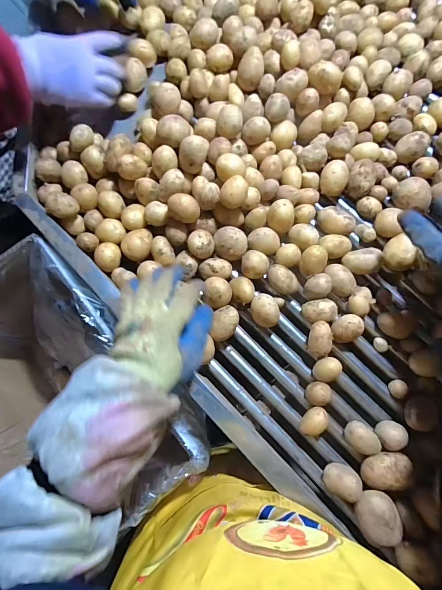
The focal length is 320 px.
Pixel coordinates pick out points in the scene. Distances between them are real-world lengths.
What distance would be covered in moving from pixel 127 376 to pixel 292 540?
192mm

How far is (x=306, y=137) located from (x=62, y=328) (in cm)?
51.5

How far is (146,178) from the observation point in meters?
0.50

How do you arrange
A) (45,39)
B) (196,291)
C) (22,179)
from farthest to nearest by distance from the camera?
(22,179) → (45,39) → (196,291)

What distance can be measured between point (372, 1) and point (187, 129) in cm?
47.4

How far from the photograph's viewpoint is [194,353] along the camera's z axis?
365 millimetres

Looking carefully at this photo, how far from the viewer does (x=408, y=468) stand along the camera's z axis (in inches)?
16.33

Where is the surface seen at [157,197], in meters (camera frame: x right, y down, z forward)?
(-0.101, -0.155, 0.502)

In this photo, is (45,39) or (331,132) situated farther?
(331,132)

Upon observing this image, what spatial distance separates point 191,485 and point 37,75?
64.3 centimetres

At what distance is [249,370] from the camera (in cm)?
48.2

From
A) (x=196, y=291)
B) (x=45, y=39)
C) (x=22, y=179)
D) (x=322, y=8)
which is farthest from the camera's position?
(x=322, y=8)

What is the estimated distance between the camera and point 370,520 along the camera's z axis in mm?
399

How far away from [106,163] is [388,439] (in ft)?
1.92

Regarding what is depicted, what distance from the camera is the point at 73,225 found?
50.7cm

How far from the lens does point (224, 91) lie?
55.1cm

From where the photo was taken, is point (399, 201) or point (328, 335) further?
point (399, 201)

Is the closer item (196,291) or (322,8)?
(196,291)

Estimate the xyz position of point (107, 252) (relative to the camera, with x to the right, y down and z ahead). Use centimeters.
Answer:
(-16.9, -6.4, 47.3)

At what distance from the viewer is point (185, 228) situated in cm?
49.0

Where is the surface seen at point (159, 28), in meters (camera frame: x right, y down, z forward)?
(-0.117, -0.509, 0.603)

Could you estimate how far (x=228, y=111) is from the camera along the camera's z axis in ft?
1.64

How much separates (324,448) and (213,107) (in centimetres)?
57.3
